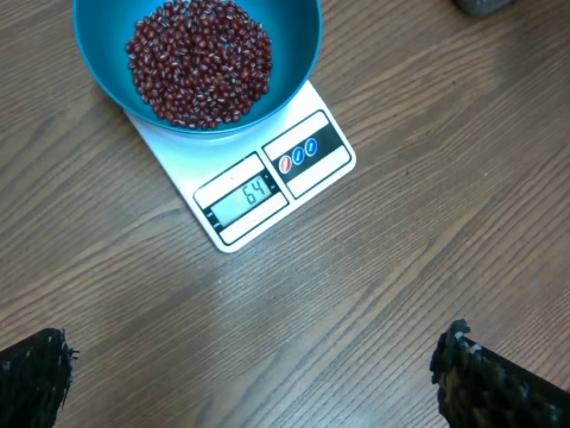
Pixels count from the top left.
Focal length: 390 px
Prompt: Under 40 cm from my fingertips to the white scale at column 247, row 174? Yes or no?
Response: yes

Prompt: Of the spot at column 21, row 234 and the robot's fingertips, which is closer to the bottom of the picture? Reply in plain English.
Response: The robot's fingertips are nearer the bottom of the picture than the spot at column 21, row 234.

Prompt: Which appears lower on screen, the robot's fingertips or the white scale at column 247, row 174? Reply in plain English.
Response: The robot's fingertips are lower in the image.

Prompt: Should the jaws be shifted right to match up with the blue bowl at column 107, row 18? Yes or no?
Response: no

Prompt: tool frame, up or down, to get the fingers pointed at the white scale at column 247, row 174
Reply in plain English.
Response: To aim directly at the white scale at column 247, row 174, the end effector must shift, in its own frame, down.

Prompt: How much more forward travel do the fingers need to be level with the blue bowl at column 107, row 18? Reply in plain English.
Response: Measured along the approach axis, the fingertips are short of the blue bowl at column 107, row 18 by 0.247 m.

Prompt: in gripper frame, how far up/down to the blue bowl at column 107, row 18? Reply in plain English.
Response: The TCP, moving up or down in the gripper's frame to center on the blue bowl at column 107, row 18, needs to go 0.078 m up.

